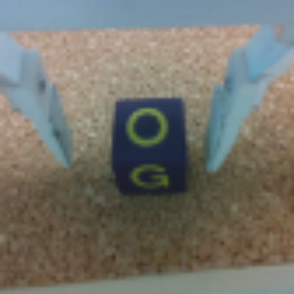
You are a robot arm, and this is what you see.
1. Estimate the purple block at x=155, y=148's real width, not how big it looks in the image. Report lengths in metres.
Measured across, the purple block at x=155, y=148 comes to 0.032 metres.
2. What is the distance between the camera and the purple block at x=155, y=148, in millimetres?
In camera coordinates, the purple block at x=155, y=148 has a depth of 167 millimetres.
